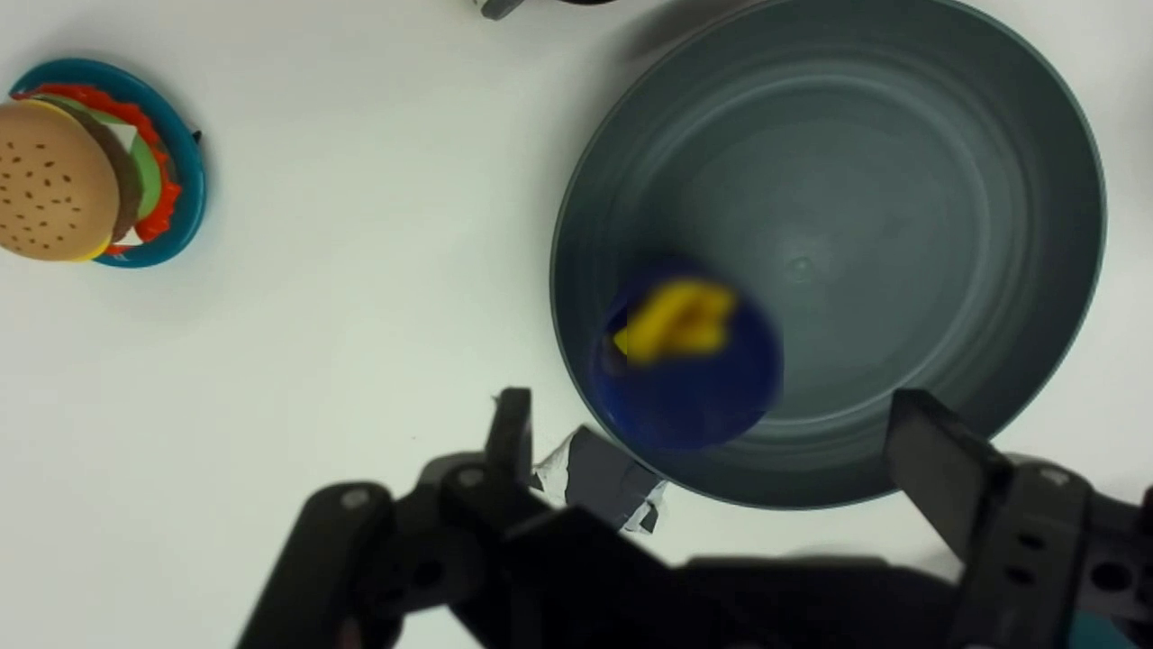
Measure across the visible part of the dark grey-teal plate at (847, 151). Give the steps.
Physical size ~ 24.4 cm
Opposite edges: (553, 254), (1101, 254)
Size in pixels = 1101 - 553 = 548 px
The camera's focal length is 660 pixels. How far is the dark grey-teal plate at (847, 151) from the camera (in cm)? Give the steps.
Depth = focal length * physical size / size in pixels = 660 * 24.4 / 548 = 29.4 cm
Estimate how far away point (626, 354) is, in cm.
31.2
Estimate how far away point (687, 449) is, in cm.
27.7
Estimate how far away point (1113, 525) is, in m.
0.11
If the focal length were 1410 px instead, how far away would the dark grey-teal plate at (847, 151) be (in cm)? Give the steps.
Depth = focal length * physical size / size in pixels = 1410 * 24.4 / 548 = 62.8 cm
